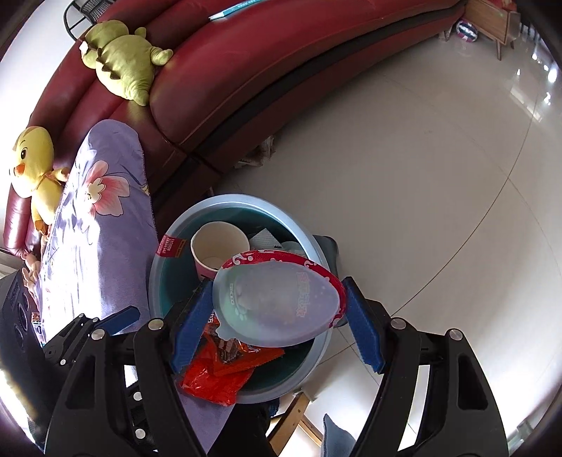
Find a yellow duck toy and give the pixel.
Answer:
(33, 168)

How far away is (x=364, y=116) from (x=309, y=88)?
257mm

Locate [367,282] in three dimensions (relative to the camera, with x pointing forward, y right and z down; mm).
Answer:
(546, 246, 152)

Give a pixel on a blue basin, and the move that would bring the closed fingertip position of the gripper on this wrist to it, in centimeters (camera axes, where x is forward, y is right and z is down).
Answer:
(160, 281), offset (12.5, -15.9, 3.7)

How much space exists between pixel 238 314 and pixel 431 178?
2.244 ft

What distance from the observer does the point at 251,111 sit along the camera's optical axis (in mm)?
514

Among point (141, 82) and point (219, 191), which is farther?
point (219, 191)

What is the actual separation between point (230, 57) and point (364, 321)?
1.862 feet

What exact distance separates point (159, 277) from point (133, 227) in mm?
93

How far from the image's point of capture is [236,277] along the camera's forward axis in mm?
114

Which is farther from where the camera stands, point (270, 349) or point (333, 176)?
point (333, 176)

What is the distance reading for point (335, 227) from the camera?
0.618m

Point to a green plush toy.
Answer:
(123, 70)

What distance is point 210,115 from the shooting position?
0.441m

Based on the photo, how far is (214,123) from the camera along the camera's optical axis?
0.471 metres

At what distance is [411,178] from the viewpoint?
562 millimetres

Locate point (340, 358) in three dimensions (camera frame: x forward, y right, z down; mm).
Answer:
(515, 177, 373)

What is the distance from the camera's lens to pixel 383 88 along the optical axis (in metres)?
0.667

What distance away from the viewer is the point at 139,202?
0.327 meters

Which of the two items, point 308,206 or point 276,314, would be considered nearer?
point 276,314

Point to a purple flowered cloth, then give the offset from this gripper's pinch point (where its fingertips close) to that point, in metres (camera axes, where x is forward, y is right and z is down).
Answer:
[98,239], offset (0.088, -0.244, -0.020)
